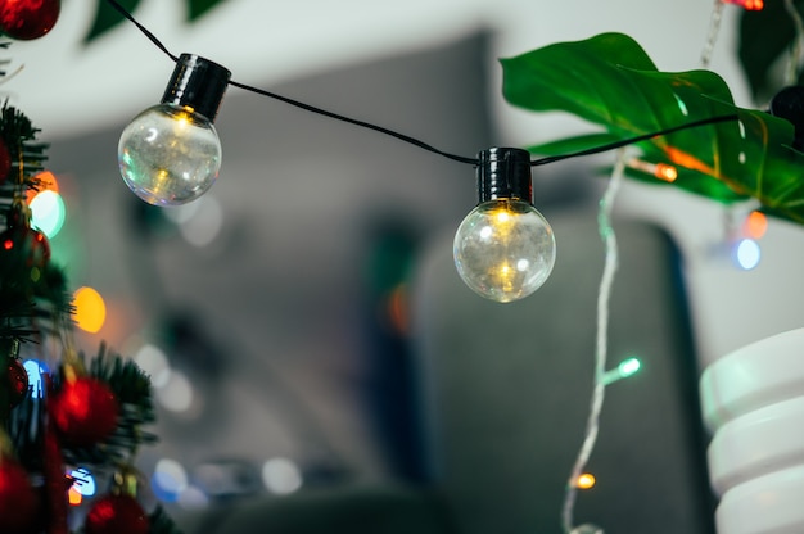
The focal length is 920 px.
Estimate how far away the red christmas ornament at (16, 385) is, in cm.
51.0
